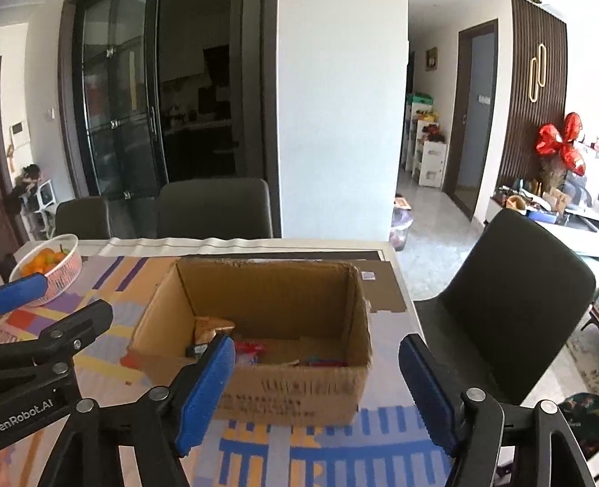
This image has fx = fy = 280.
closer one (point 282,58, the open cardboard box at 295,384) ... the open cardboard box at 295,384
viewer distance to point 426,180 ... 3.256 meters
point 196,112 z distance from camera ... 3.254 meters
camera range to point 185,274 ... 0.349 meters
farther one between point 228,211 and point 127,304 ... point 228,211
